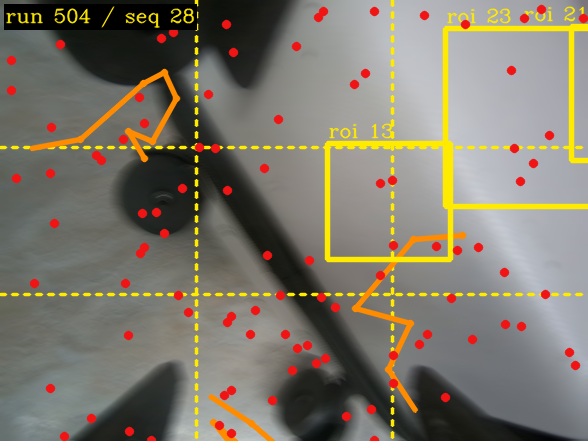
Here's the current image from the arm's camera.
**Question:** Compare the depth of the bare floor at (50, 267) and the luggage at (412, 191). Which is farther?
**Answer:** The bare floor.

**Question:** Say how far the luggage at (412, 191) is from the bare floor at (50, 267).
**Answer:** 24.8cm.

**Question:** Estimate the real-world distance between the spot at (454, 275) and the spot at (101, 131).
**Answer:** 27.5cm.

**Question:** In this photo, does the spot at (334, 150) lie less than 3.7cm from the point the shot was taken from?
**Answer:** Nope.

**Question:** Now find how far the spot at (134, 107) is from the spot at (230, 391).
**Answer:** 26.2cm.

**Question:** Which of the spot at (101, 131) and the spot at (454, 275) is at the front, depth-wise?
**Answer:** The spot at (454, 275).

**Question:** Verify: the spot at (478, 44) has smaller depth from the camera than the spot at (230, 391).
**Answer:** Yep.

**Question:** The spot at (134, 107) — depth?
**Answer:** 23.5cm.

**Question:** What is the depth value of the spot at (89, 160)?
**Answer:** 21.1cm.

